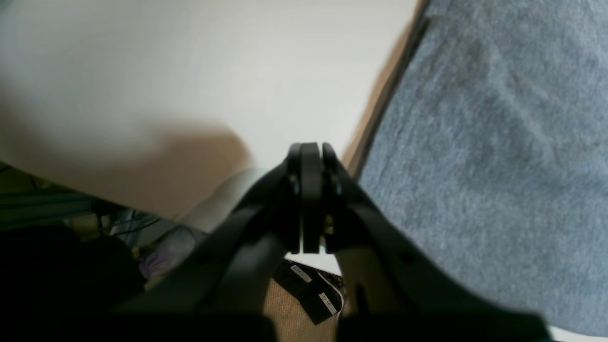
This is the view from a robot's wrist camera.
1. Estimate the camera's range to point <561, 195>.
0.170 meters
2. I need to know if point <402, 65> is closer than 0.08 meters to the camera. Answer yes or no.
no
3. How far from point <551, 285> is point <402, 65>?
0.176 meters
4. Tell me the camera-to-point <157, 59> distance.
0.158 meters
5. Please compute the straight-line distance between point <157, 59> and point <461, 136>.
0.195 meters
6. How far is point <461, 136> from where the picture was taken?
0.162 meters
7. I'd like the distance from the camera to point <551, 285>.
0.169 meters
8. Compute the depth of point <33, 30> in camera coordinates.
0.156 meters
